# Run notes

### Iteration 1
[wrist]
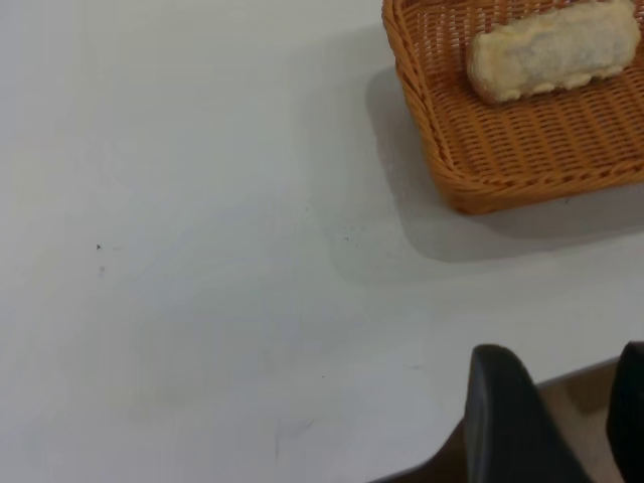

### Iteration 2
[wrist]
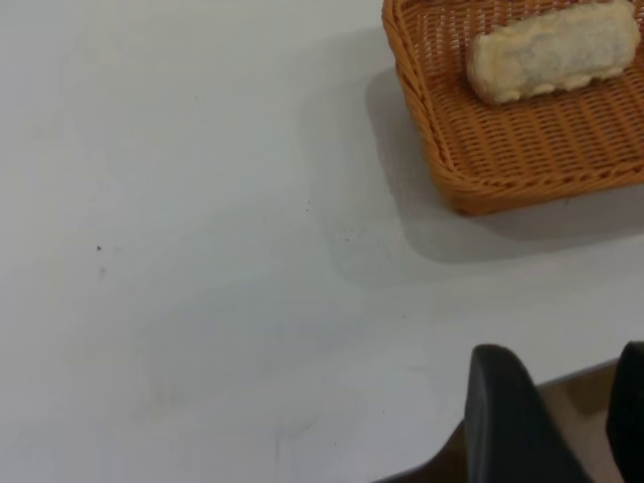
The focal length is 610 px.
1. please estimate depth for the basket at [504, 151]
49.8cm or so.
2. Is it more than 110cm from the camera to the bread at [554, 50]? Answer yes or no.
No.
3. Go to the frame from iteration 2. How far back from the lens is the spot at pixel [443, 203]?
Somewhere near 49.8cm.
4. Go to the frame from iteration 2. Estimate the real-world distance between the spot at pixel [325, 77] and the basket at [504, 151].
Straight line: 17.5cm.
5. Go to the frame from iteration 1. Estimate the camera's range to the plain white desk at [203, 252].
About 48.1cm from the camera.
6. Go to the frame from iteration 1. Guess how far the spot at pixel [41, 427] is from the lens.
Roughly 42.4cm from the viewpoint.
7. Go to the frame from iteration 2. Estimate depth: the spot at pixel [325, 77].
Looks like 56.0cm.
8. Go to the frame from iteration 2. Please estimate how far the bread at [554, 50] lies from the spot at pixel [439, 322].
About 23.5cm.
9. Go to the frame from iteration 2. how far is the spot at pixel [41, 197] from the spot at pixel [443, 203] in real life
About 32.6cm.
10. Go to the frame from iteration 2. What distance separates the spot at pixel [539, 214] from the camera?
Estimated at 49.3cm.
